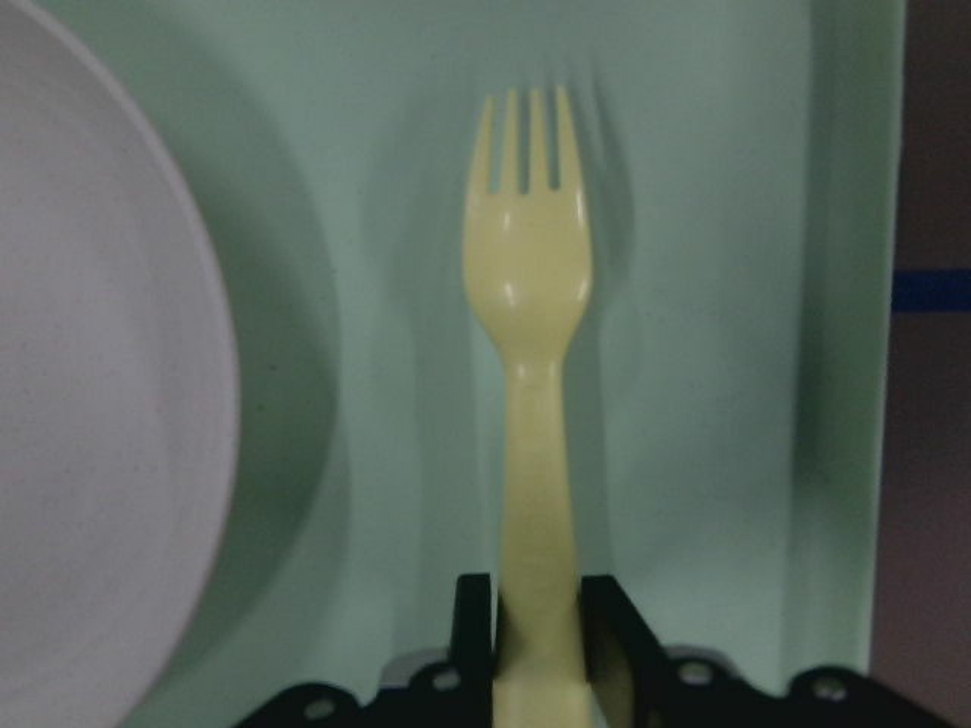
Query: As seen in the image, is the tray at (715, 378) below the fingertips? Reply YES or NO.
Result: NO.
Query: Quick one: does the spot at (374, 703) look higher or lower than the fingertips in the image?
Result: Lower.
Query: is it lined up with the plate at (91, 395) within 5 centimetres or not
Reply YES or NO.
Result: NO.
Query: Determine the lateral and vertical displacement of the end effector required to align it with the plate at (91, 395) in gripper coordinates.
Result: Left 10.8 centimetres, up 5.0 centimetres.
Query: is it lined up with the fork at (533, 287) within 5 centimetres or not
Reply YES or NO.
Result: NO.
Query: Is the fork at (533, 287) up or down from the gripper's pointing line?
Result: Up.
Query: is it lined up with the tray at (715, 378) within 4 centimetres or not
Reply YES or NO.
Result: NO.
